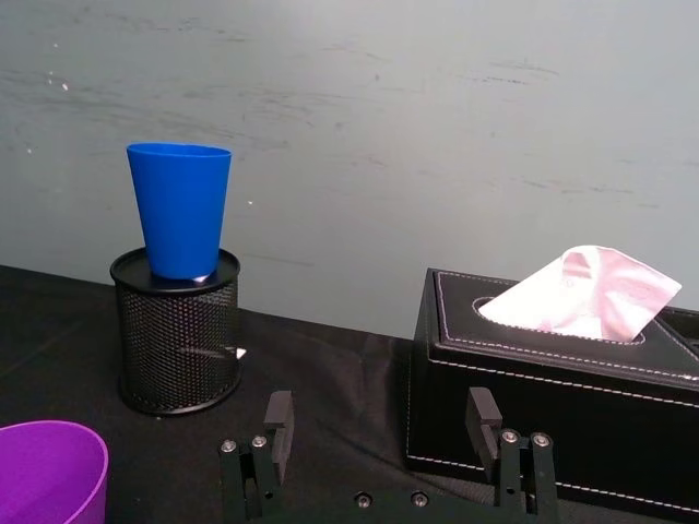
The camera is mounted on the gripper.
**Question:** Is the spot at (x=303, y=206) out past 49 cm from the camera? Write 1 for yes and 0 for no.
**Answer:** 1

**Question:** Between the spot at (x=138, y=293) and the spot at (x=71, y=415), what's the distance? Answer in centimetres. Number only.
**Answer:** 10.3

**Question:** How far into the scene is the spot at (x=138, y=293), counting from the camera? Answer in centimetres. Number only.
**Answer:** 26.3

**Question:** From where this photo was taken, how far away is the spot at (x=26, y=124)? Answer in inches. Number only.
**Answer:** 28.3

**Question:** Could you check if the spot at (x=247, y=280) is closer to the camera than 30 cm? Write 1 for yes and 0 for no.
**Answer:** 0

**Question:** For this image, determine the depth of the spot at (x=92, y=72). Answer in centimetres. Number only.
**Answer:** 66.6

